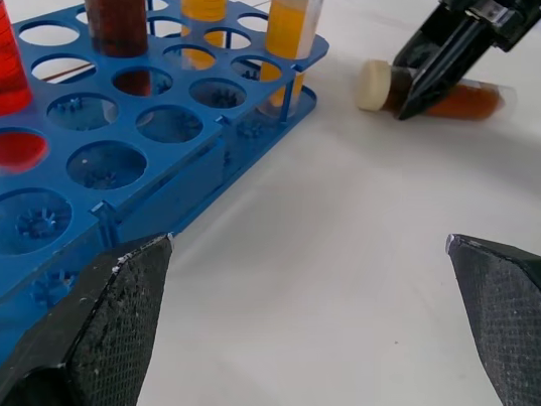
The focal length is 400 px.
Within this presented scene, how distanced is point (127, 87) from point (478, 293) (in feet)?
0.62

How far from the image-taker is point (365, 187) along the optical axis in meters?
0.24

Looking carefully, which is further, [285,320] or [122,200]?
[285,320]

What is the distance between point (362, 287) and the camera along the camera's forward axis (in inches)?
7.30

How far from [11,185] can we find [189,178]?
2.69 inches

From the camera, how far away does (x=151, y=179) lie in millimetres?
152

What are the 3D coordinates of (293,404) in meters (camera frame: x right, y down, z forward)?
(0.009, 0.075, 0.144)

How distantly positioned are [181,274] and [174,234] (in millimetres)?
22

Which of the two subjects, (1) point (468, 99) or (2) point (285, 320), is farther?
(1) point (468, 99)

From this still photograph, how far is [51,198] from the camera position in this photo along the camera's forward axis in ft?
0.48

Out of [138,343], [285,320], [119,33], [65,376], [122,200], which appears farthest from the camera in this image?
[119,33]

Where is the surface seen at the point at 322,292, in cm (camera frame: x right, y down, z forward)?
(2.4, 4.1, 18.1)

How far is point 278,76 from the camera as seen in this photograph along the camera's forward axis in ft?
0.75

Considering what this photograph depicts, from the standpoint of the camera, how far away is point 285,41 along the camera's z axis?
9.13 inches

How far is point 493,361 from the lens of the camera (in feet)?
0.26

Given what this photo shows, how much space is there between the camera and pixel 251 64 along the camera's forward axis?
0.24m

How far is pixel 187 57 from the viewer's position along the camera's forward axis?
0.760 feet

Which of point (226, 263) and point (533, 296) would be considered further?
point (226, 263)

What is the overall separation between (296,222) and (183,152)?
0.238ft

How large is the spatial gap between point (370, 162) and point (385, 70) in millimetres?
73

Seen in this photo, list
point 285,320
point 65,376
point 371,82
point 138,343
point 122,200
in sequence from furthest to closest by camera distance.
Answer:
point 371,82 → point 285,320 → point 122,200 → point 138,343 → point 65,376

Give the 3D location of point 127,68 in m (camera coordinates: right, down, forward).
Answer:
(-0.072, -0.068, 0.204)
